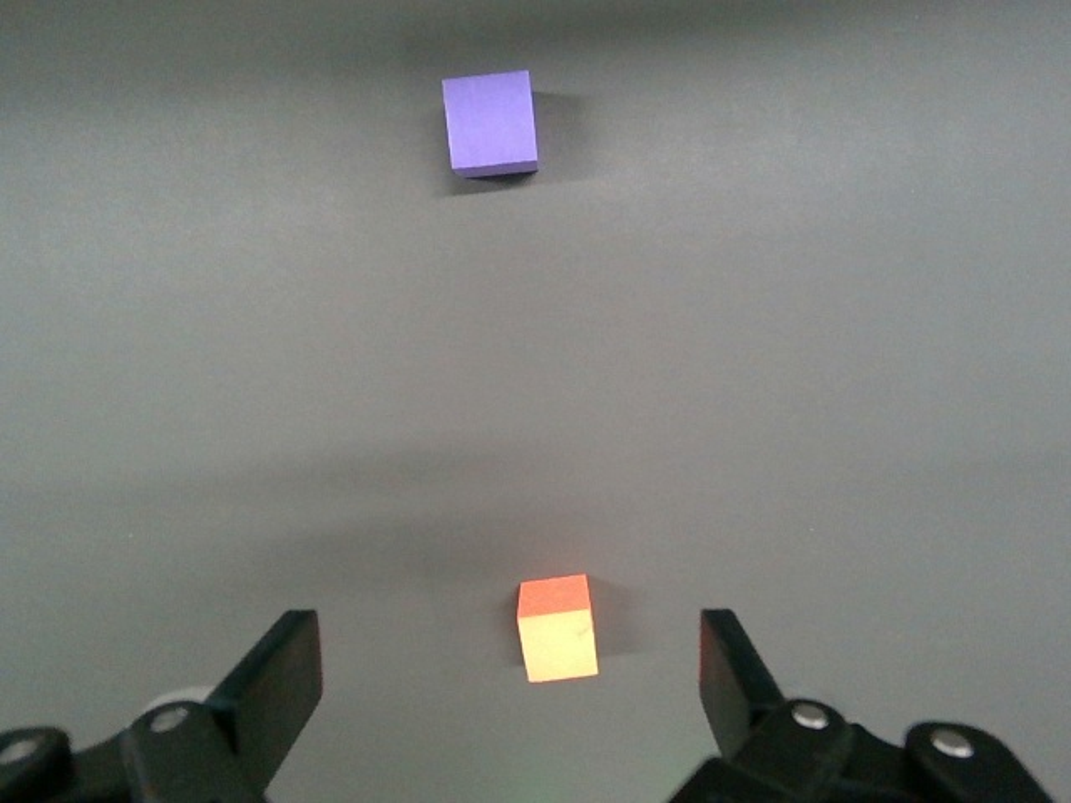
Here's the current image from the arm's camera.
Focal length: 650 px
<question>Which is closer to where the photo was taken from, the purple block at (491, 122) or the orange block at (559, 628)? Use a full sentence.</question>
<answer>Of the purple block at (491, 122) and the orange block at (559, 628), the camera is closer to the purple block.</answer>
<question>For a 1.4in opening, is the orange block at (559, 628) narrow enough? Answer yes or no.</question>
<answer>No</answer>
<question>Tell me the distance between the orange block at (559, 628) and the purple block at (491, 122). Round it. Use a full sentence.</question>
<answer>The orange block at (559, 628) and the purple block at (491, 122) sit about 16in from each other.</answer>
